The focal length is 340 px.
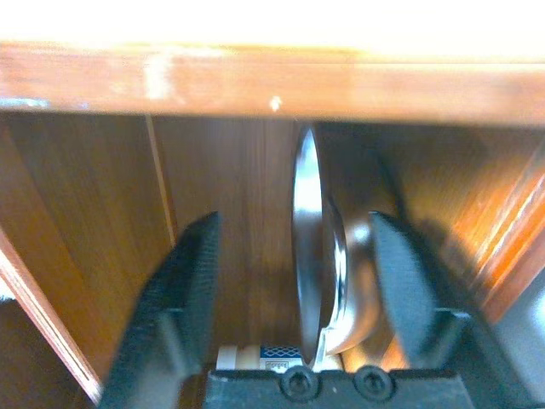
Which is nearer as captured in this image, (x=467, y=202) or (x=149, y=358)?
(x=149, y=358)

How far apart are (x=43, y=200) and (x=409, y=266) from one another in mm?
133

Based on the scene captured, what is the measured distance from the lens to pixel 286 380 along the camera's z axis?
6.3 centimetres

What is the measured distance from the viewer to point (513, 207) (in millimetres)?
87

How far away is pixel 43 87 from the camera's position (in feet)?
0.22

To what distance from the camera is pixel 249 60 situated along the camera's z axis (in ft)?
0.21

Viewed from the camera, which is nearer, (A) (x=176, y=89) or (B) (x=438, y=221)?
(A) (x=176, y=89)

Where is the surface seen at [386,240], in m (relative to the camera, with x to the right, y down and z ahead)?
(0.037, 0.012, 0.104)

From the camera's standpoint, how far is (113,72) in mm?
67

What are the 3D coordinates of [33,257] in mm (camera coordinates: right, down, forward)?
(-87, 20, 123)

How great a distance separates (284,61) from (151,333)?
61 millimetres

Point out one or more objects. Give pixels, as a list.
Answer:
- steel bowl (310,248)

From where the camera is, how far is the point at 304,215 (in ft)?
0.98

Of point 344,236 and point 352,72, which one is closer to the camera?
point 352,72

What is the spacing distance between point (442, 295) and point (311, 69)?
58mm

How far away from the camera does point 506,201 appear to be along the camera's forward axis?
0.295 ft

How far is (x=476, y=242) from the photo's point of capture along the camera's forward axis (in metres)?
0.10

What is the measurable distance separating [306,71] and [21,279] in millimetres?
124
